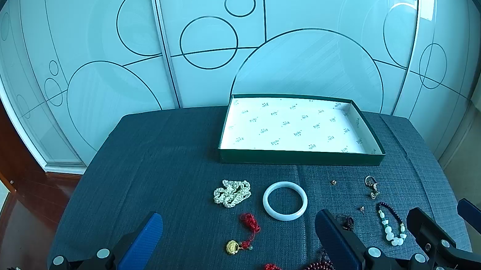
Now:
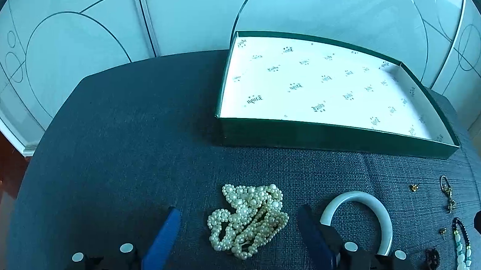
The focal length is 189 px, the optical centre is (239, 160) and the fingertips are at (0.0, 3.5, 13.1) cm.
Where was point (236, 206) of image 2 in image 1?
[227, 187]
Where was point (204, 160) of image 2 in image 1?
[212, 169]
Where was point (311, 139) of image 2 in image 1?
[267, 158]
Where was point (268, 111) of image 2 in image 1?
[246, 145]
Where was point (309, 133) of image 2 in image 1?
[266, 156]
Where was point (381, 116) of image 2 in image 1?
[319, 143]
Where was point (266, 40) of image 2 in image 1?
[251, 99]
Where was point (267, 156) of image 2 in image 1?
[242, 167]
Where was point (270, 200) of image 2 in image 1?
[243, 186]
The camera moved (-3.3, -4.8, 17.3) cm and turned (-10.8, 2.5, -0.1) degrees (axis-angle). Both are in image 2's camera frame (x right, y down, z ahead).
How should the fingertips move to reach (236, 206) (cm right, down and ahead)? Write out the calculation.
Same point in image 1: (227, 187)
Lens distortion: small
Without the rotation = (227, 187) rotated by (10.8, -2.5, 0.1) degrees = (219, 151)
Disparity in y = 151 - 206 = -55 px
Pixels from centre = 151 - 160 = -9 px
Depth = (focal length × move down - pixels from centre × move ahead) / disparity = (189 × (-4.8) - (-9) × 17.3) / (-55) = (-907.2 - (-155.7)) / (-55) = -751.5 / (-55) = 13.7 cm
Right of the camera ≈ -0.2 cm
Down from the camera ≈ 3.5 cm
Offset = (right, down, depth) - fingertips = (-0.2, 3.5, 13.7) - (0.0, 3.5, 13.1) = (-0.2, 0.0, 0.6) cm
Between the fingers? maybe
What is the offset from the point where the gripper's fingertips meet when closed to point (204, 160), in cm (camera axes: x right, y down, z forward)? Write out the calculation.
Same point in image 1: (212, 169)
Lens distortion: small
Without the rotation = (212, 169) rotated by (10.8, -2.5, 0.1) degrees = (203, 133)
Disparity in y = 133 - 160 = -27 px
Pixels from centre = 133 - 160 = -27 px
Depth = (focal length × move down - pixels from centre × move ahead) / disparity = (189 × (-4.8) - (-27) × 17.3) / (-27) = (-907.2 - (-467.1)) / (-27) = -440.1 / (-27) = 16.3 cm
Right of the camera = (x - centre x) × depth / focal length = (204 - 239) × 16.3 / 189 = -3.0 cm
Down from the camera = (y - centre y) × depth / focal length = (160 - 160) × 16.3 / 189 = 0.0 cm
Offset = (right, down, depth) - fingertips = (-3.0, 0.0, 16.3) - (0.0, 3.5, 13.1) = (-3.0, -3.5, 3.2) cm
Between the fingers? no
